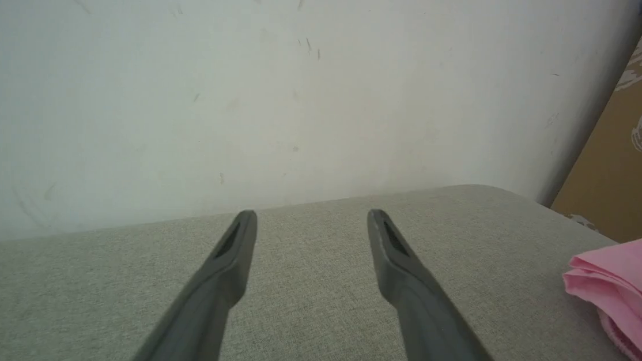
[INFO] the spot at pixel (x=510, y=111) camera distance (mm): 693
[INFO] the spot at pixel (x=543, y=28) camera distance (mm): 613
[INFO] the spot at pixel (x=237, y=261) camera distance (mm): 84
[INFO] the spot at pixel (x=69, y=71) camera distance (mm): 330
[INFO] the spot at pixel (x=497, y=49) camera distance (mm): 585
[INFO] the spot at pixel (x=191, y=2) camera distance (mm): 349
